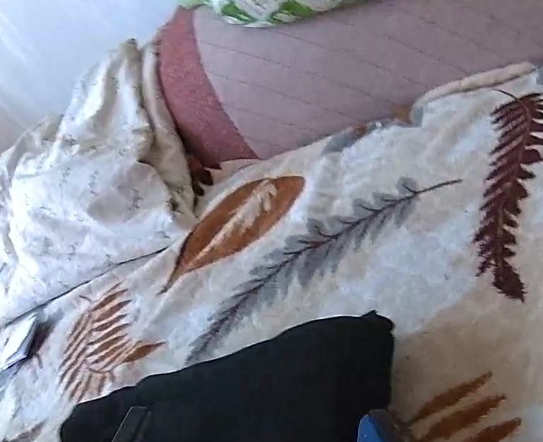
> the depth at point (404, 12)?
Maybe 39.1 cm.
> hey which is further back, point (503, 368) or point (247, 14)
Point (247, 14) is the more distant one.
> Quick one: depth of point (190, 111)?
It's about 52.3 cm away.
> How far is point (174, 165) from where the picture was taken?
It's roughly 52.3 cm from the lens.
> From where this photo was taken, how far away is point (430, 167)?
Close to 34.5 cm.
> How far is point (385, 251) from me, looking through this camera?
I'd say 30.2 cm.
